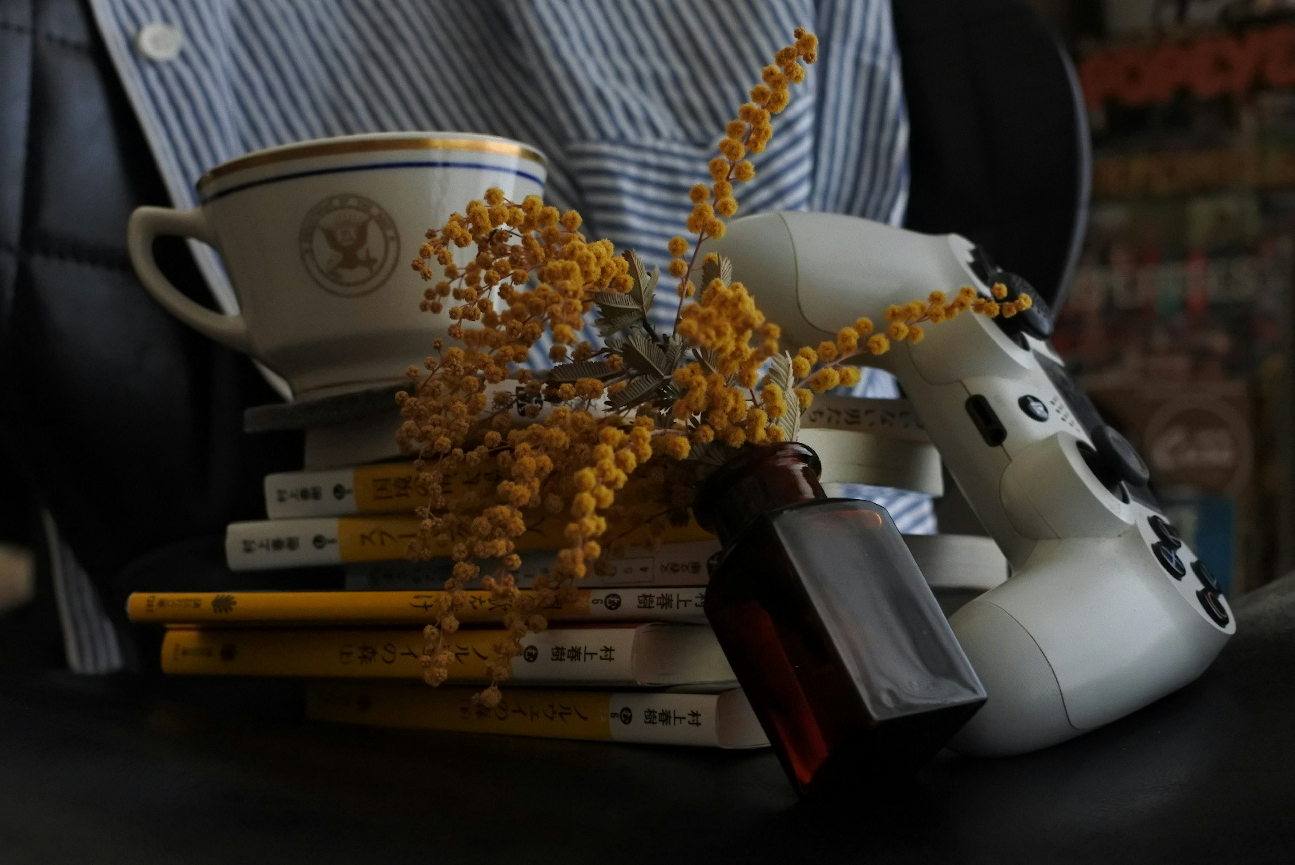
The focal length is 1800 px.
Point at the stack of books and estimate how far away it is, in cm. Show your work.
Location: (387, 607)
Edges: (135, 595), (996, 582)
Apparent size = √((996 - 135)² + (595 - 582)²) = 861 px
Real size ≈ 22.8 cm
Depth = focal length · real size / apparent size = 1800 · 22.8 / 861 = 47.7 cm
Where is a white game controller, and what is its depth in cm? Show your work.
Location: (1013, 477)
Edges: (834, 216), (1153, 698)
Apparent size = √((1153 - 834)² + (698 - 216)²) = 578 px
Real size ≈ 14.7 cm
Depth = focal length · real size / apparent size = 1800 · 14.7 / 578 = 45.8 cm
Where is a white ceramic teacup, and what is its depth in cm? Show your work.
Location: (331, 249)
Edges: (171, 311), (540, 159)
Apparent size = √((540 - 171)² + (311 - 159)²) = 399 px
Real size ≈ 11.5 cm
Depth = focal length · real size / apparent size = 1800 · 11.5 / 399 = 51.9 cm
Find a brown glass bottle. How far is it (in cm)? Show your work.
Location: (829, 622)
Edges: (736, 458), (912, 769)
Apparent size = √((912 - 736)² + (769 - 458)²) = 357 px
Real size ≈ 7.8 cm
Depth = focal length · real size / apparent size = 1800 · 7.8 / 357 = 39.3 cm
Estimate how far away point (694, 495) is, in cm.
42.7
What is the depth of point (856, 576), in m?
0.394
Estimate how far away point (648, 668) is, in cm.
44.0
